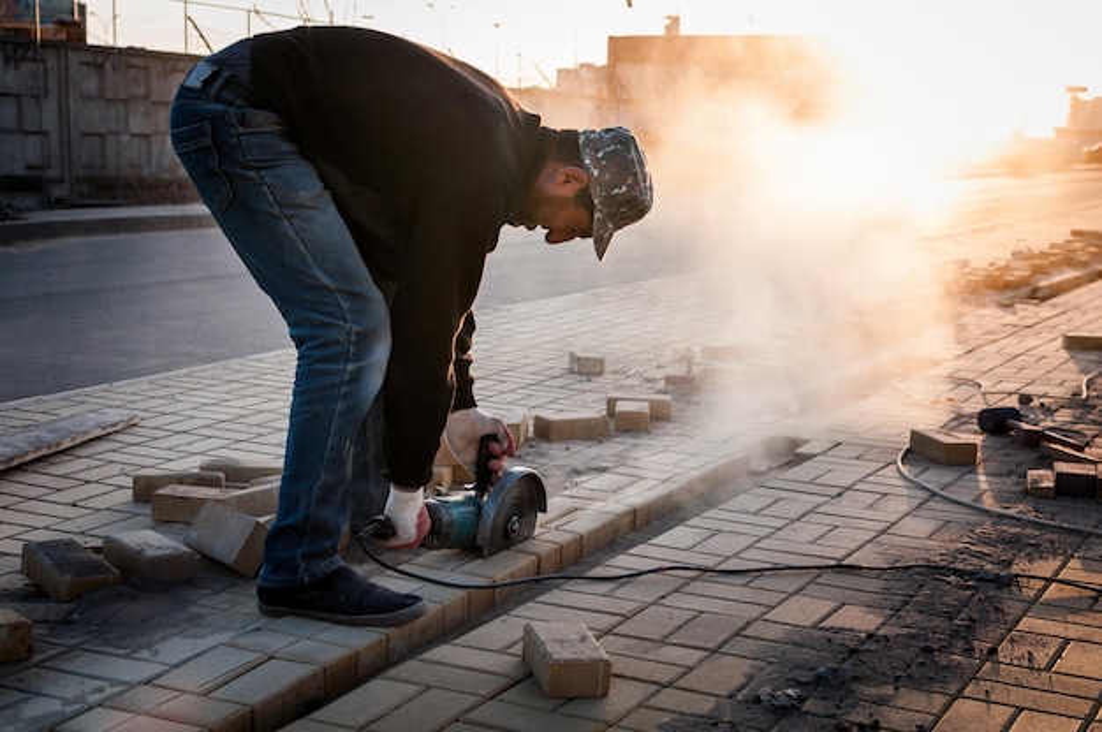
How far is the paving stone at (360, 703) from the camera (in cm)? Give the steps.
Edges: (311, 717), (423, 688)
True size ≈ 29.2 cm
Apparent size = √((423 - 311)² + (717 - 688)²) = 116 px
Focal length ≈ 1380 px
Depth = focal length × true size / apparent size = 1380 × 29.2 / 116 = 347.4 cm
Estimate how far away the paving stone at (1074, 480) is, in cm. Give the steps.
Edges: (1053, 480), (1101, 480)
True size ≈ 20.3 cm
Apparent size = 1101 - 1053 = 48 px
Depth = focal length × true size / apparent size = 1380 × 20.3 / 48 = 583.6 cm
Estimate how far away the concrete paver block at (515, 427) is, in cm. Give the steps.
Edges: (517, 408), (517, 448)
True size ≈ 19.1 cm
Apparent size = 448 - 408 = 40 px
Depth = focal length × true size / apparent size = 1380 × 19.1 / 40 = 659.0 cm
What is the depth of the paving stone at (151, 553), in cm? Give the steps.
Edges: (103, 556), (198, 556)
True size ≈ 30.4 cm
Apparent size = 198 - 103 = 95 px
Depth = focal length × true size / apparent size = 1380 × 30.4 / 95 = 441.6 cm
